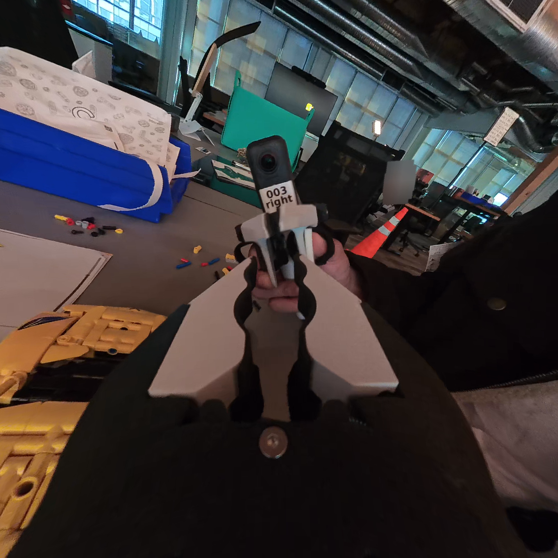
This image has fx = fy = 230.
1. I want to know how far pixel (521, 98) is from the camera. Tell me briefly.
The distance between the lens and pixel (521, 98) is 389.7 cm.
2. How do pixel (119, 300) and pixel (135, 81) compare, which is closer to the camera? Tell me briefly.
For pixel (119, 300) versus pixel (135, 81), closer to the camera is pixel (119, 300).
3. distance from camera to pixel (344, 197)? Tell me briefly.
The camera sees pixel (344, 197) at a depth of 117.3 cm.
4. Give the depth of pixel (501, 8) relative to the camera. Tell me briefly.
From where the picture was taken, pixel (501, 8) is about 234.1 cm away.
